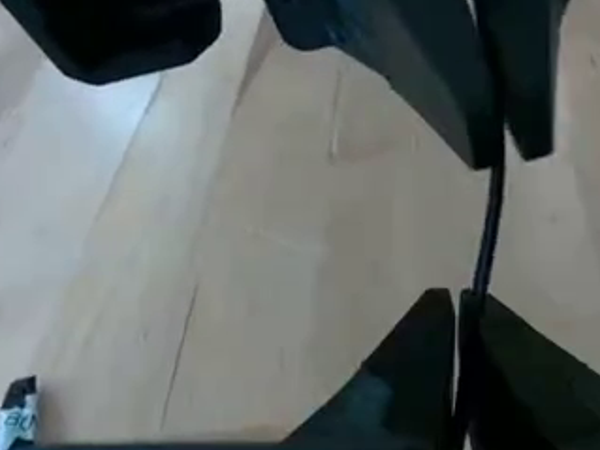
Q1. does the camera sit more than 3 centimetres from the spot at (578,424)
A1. yes

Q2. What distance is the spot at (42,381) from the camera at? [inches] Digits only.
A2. 8.0

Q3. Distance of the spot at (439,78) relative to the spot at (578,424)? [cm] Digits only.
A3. 4.2

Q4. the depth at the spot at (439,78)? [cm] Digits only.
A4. 7.3

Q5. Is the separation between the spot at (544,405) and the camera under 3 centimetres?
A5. no

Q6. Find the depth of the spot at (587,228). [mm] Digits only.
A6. 170

